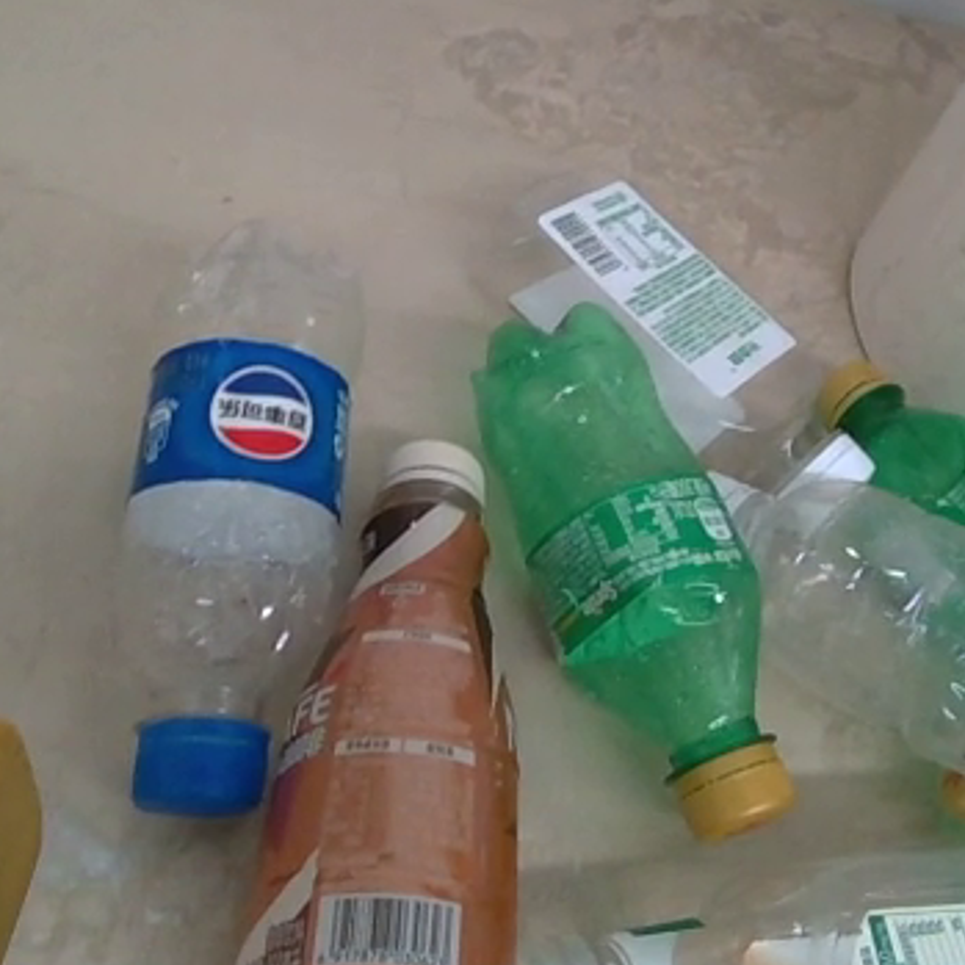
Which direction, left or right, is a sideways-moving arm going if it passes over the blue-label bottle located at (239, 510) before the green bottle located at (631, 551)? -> Right.
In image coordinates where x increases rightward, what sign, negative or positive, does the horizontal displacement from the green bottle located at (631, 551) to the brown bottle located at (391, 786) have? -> Negative.
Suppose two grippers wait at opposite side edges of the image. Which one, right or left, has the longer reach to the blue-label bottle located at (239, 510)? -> Right.
